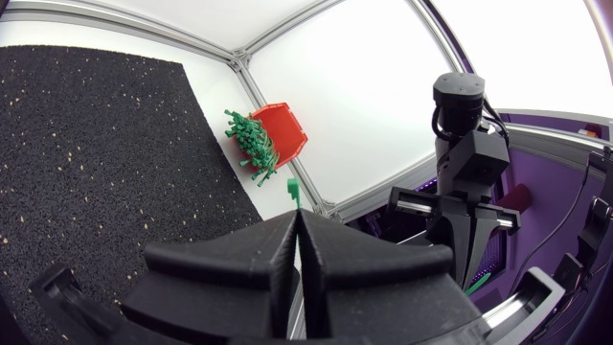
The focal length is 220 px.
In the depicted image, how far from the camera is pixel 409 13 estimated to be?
0.625 metres

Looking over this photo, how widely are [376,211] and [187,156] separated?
5.967ft

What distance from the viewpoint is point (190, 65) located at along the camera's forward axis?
0.502 metres

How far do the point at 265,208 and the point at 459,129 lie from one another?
0.444 m

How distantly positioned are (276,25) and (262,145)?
52.9 centimetres

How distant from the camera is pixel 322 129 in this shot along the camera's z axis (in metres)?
0.795

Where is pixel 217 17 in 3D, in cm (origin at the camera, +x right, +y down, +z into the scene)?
(-23.6, -41.2, 52.0)

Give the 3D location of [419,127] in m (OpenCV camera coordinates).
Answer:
(0.450, -0.105, 0.712)

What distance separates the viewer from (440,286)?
0.108 ft

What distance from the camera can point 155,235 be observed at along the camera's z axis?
219mm

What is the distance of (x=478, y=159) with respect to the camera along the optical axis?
134 mm

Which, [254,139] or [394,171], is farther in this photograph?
[394,171]

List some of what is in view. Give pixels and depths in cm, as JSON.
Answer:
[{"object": "red box", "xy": [285, 126], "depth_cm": 70.1}]

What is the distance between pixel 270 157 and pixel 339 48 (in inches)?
20.04

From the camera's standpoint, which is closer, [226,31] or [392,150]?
[226,31]

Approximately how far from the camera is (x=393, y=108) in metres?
0.722

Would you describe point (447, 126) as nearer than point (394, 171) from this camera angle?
Yes

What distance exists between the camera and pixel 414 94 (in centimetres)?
69.2
